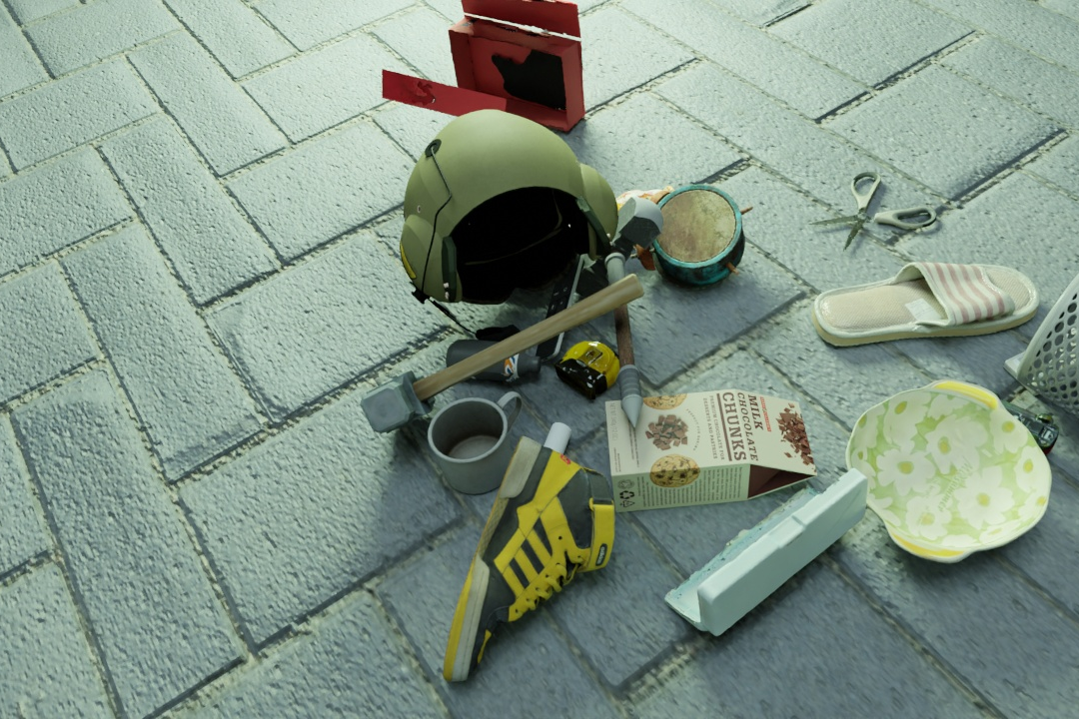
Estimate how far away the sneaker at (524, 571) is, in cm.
87.7
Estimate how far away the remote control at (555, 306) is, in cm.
111.4
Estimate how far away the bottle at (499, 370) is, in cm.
107.9
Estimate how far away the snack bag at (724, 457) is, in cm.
95.8
